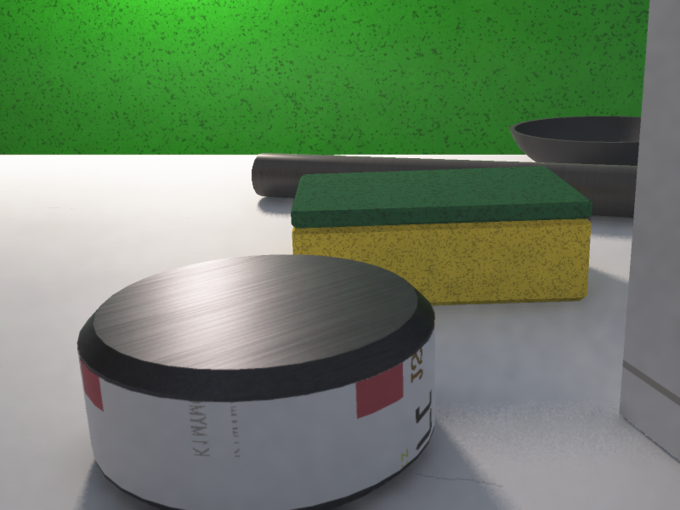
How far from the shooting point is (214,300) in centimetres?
19.3

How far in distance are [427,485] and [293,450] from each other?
0.119ft

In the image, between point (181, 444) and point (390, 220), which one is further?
point (390, 220)

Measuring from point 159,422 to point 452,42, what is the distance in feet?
2.33

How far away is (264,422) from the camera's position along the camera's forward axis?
0.504 feet

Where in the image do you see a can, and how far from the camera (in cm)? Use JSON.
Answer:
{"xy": [259, 382], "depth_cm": 15.3}

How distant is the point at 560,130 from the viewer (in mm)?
534

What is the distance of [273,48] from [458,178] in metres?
0.57

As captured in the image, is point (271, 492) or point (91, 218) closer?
point (271, 492)

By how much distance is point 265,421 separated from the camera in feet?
0.50

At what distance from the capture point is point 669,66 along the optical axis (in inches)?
6.62

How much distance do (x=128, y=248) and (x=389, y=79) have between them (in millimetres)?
517

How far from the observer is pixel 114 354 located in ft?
0.54

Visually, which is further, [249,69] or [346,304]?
[249,69]

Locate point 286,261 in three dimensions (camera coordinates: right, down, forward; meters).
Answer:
(-0.015, 0.002, 0.221)

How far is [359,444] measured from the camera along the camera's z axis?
162mm

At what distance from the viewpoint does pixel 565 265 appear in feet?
0.90

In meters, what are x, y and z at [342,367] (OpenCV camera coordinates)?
(0.000, 0.023, 0.158)
